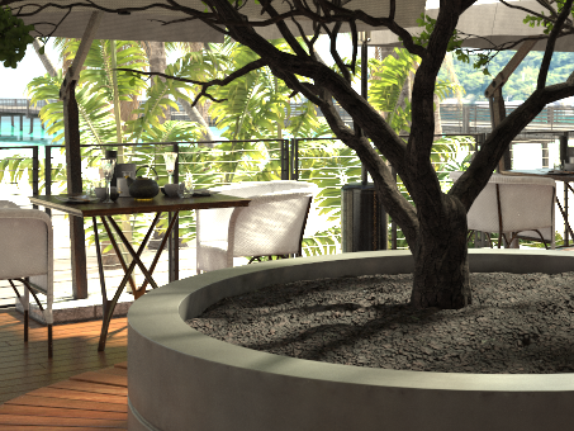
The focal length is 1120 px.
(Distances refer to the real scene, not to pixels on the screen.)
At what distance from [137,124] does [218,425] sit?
11.4 m

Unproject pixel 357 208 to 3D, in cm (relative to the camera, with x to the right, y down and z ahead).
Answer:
(46, -4, 726)

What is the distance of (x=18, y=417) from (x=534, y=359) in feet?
4.57

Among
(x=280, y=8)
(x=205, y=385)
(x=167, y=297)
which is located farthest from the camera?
(x=280, y=8)

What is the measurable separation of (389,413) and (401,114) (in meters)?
12.9

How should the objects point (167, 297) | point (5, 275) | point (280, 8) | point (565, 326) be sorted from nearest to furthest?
1. point (565, 326)
2. point (167, 297)
3. point (280, 8)
4. point (5, 275)

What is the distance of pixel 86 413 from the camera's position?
115 inches

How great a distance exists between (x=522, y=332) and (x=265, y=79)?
42.1 feet

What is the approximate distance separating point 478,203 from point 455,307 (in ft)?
16.1

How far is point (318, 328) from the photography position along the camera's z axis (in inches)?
91.9

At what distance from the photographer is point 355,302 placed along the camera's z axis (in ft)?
8.69

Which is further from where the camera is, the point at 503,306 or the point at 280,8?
the point at 280,8

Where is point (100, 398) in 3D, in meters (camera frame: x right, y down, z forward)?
(-0.48, 0.47, 3.06)

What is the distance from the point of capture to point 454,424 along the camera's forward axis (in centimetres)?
181

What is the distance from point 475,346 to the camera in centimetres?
217

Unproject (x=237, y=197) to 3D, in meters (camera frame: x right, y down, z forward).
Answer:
(-0.27, -0.10, 6.21)

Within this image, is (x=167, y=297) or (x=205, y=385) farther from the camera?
(x=167, y=297)

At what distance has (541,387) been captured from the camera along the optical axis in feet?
5.90

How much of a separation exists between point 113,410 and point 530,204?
189 inches

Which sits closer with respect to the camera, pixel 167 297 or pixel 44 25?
pixel 167 297

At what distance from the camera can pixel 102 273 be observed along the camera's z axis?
6210mm

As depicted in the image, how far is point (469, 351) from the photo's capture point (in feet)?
7.04

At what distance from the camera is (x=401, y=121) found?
14.3 meters
